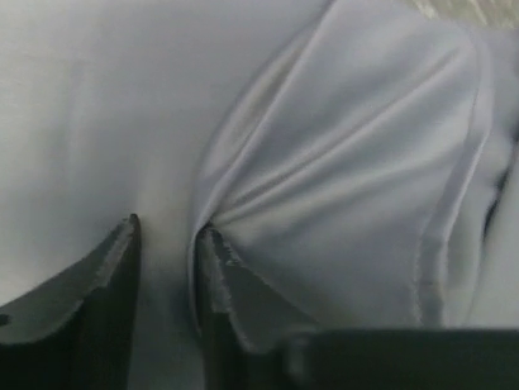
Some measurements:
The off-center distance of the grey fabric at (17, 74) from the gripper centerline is 0.059 m to the left.
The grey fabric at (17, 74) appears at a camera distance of 0.186 m.
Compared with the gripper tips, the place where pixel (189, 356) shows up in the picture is lower.
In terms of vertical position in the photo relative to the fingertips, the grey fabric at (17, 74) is further up.
